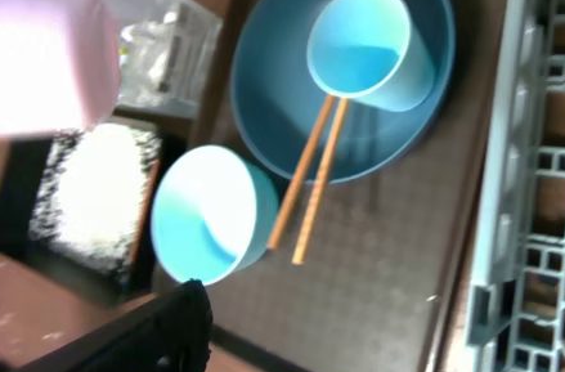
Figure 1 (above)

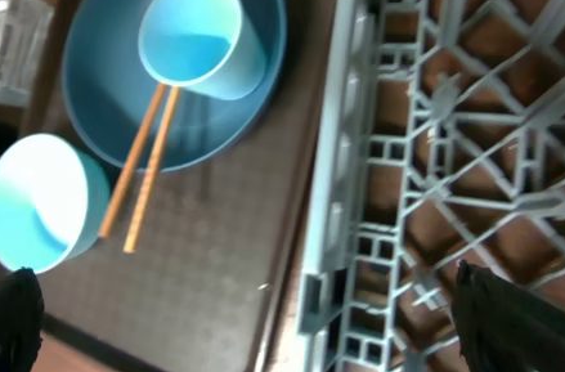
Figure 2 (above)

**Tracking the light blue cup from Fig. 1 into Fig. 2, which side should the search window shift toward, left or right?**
Left.

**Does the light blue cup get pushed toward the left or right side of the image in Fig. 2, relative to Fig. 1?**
Left.

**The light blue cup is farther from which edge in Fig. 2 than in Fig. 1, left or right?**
Right.

